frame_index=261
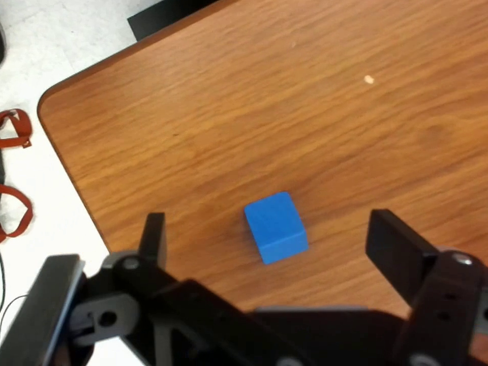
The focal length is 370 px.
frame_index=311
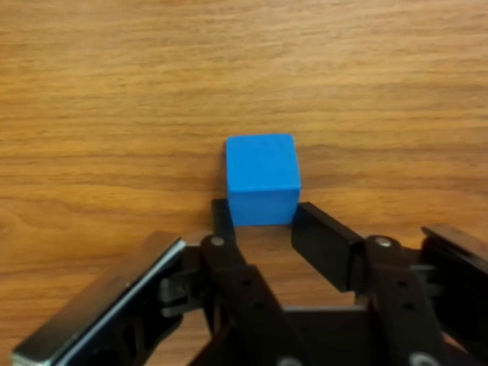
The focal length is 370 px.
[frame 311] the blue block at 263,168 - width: 30 millimeters
